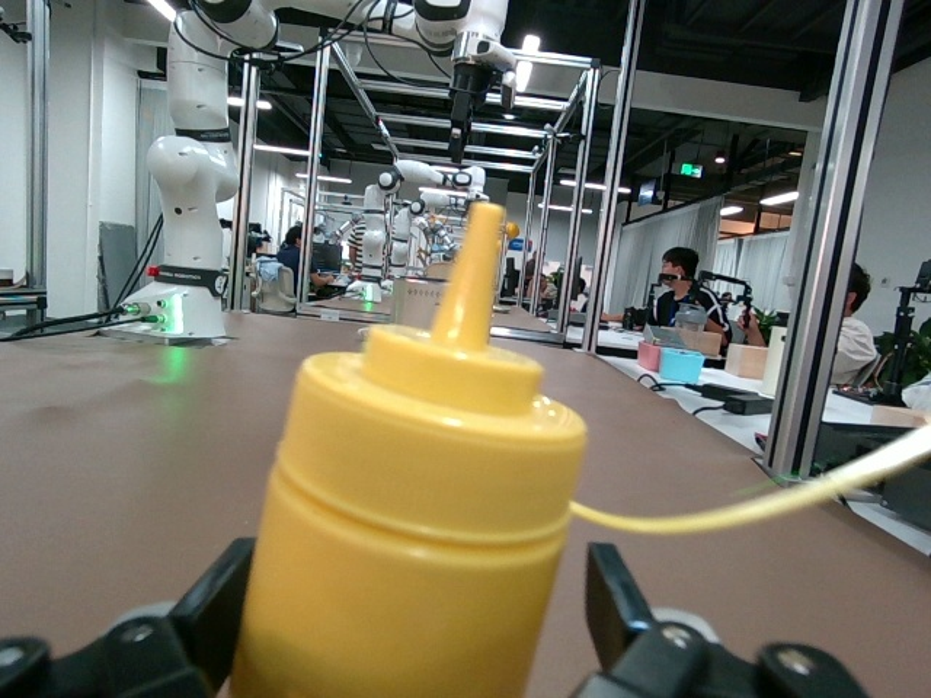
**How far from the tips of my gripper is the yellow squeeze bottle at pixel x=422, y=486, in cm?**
The fingertips are 7.4 cm from the yellow squeeze bottle at pixel x=422, y=486.

